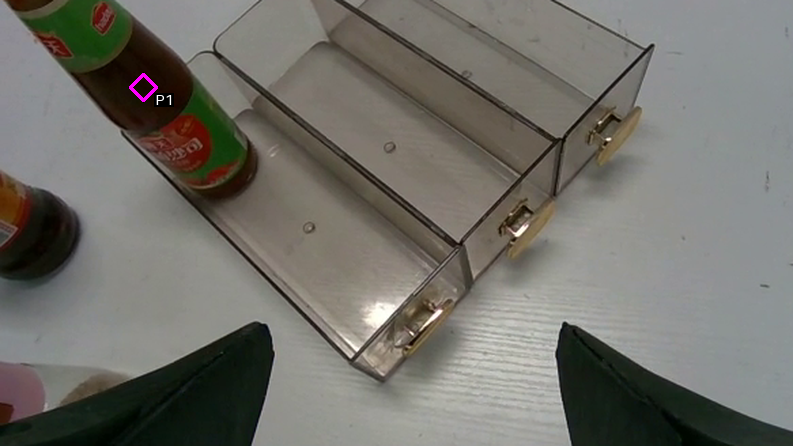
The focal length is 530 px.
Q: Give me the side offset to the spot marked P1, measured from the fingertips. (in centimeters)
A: left: 14.6
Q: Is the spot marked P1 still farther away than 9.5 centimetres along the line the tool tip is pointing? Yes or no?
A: Yes.
